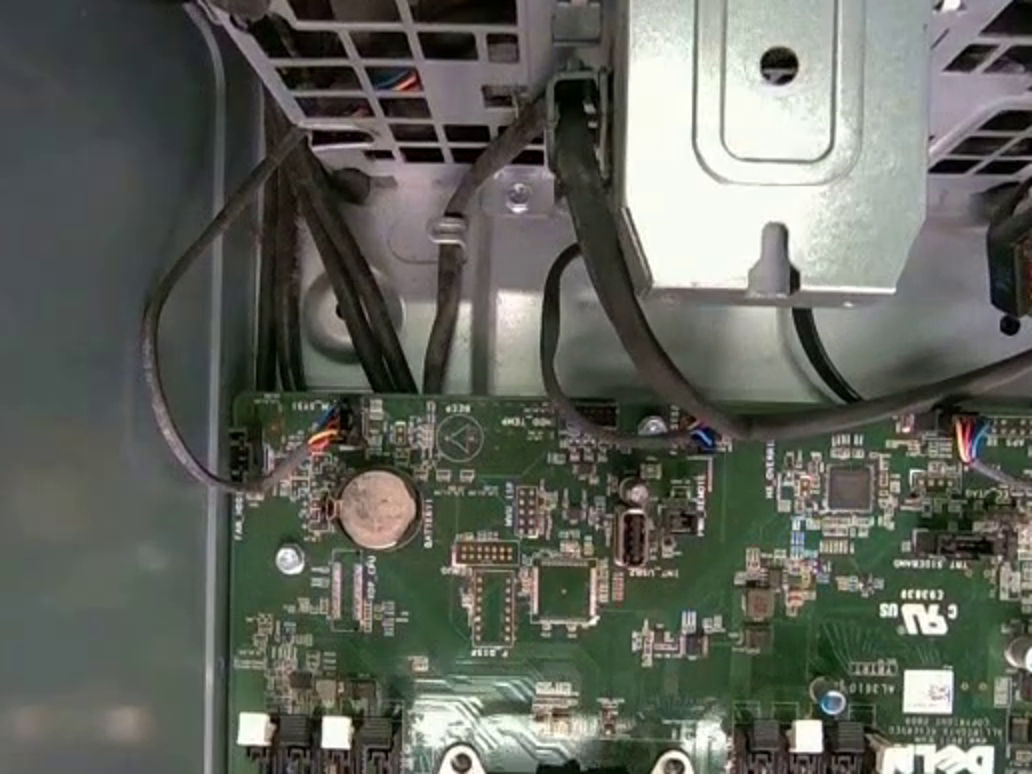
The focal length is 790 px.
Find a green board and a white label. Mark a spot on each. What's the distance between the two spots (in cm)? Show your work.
Green board: at (791, 575), depth: about 20.7 cm
White label: at (929, 689), depth: about 20.7 cm
Offset in the image plane: about 4.7 cm
Depth offset = 20.7 - 20.7 = 0.0 cm
Distance = sqrt(offset in the image plane^2 + depth offset^2) = sqrt(4.7^2 + 0.0^2) = 4.7 cm
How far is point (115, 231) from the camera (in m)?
0.154
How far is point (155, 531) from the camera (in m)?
0.174
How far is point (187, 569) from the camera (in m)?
0.190
